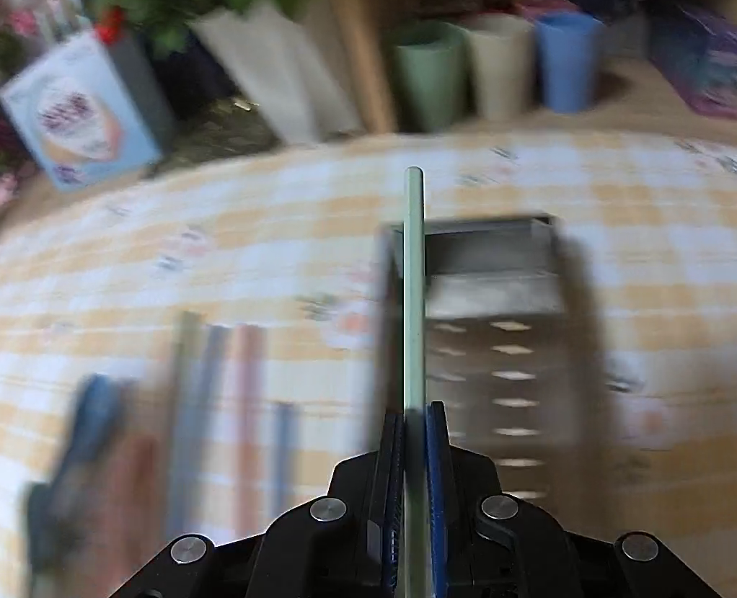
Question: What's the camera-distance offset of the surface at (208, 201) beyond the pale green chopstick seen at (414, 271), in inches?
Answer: 11 inches.

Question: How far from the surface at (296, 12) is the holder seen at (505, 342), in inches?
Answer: Somewhere around 11 inches.

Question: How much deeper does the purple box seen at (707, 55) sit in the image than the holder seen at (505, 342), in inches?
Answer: 3 inches.

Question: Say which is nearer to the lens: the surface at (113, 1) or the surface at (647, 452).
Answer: Pretty sure it's the surface at (647, 452).

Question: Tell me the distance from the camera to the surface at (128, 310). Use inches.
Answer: Looks like 13 inches.

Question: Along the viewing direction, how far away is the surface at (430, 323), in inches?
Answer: It's about 10 inches away.

